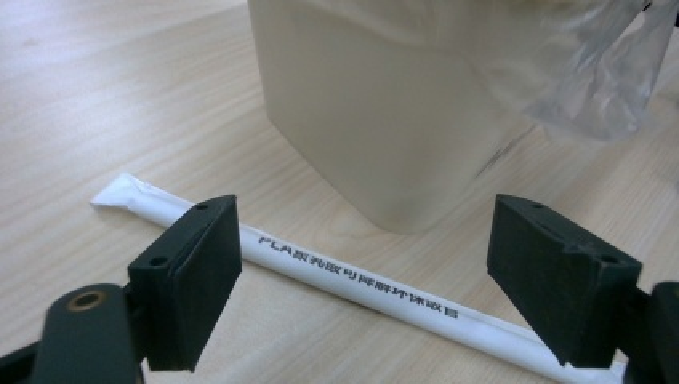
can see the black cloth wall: NO
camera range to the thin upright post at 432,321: not visible
